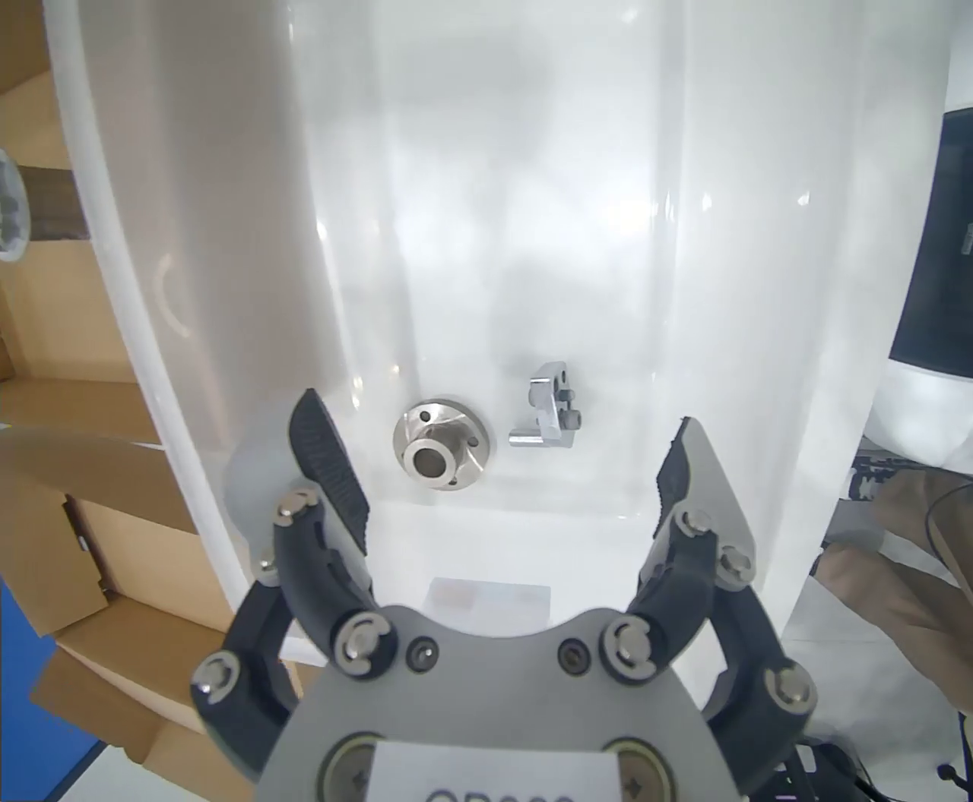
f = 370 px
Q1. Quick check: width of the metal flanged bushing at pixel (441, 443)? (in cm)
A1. Close to 4.9 cm.

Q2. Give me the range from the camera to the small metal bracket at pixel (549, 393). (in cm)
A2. That's 17.2 cm.

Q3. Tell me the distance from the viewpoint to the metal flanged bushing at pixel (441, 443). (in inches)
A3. Depth: 7.6 in.

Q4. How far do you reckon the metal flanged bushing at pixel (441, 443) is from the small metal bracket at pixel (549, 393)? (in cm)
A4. It comes to 6.2 cm.

